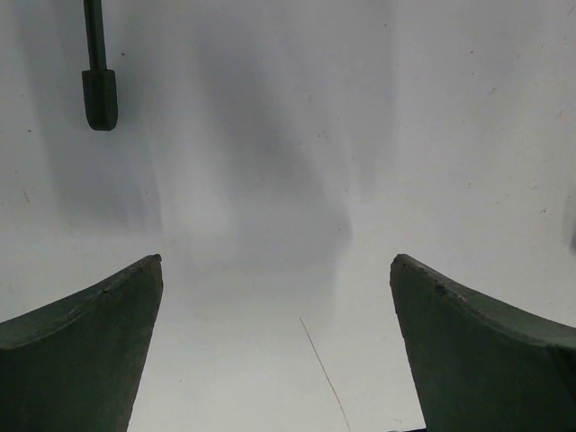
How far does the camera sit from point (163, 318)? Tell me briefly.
0.171 m, roughly.

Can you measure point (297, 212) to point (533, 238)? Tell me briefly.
~0.118 m

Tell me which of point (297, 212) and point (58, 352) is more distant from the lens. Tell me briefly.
Probably point (297, 212).

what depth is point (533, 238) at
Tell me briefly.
About 0.191 m.

